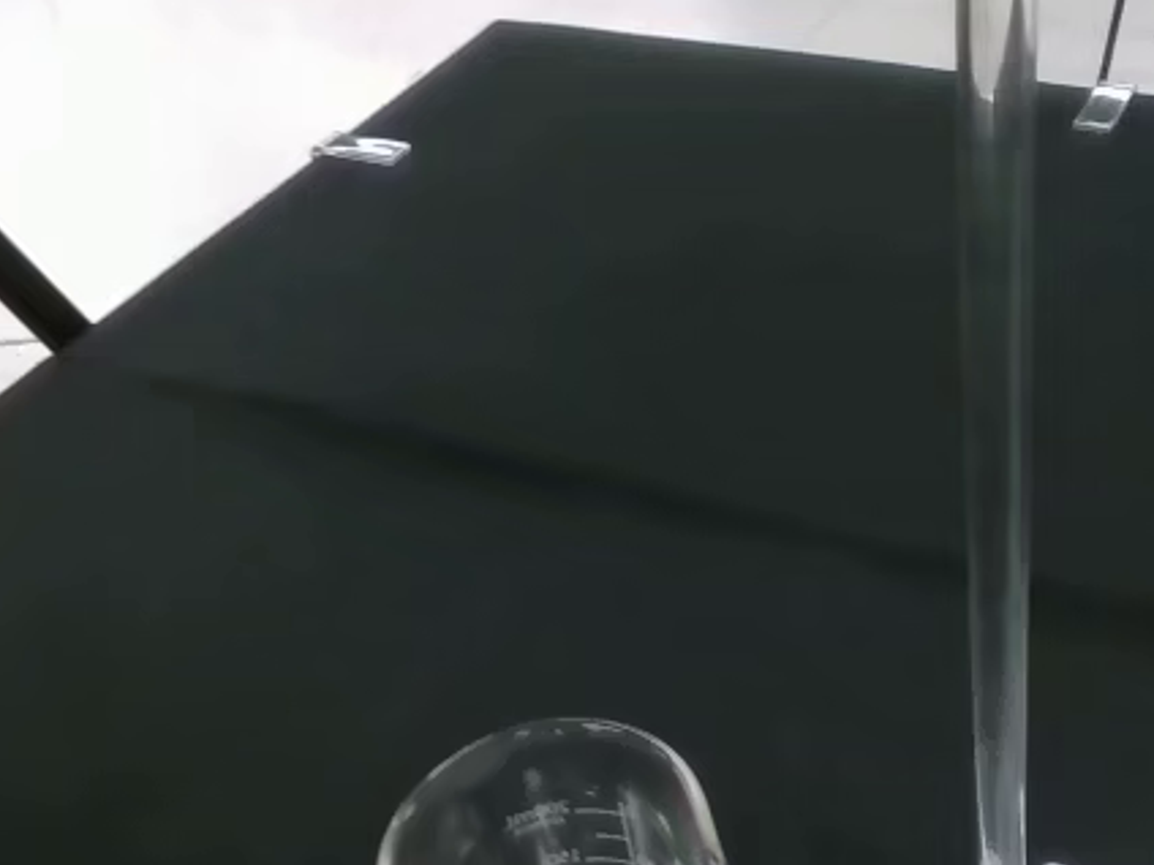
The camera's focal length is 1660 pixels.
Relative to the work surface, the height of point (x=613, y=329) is zero centimetres.
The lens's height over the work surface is thirty-seven centimetres.
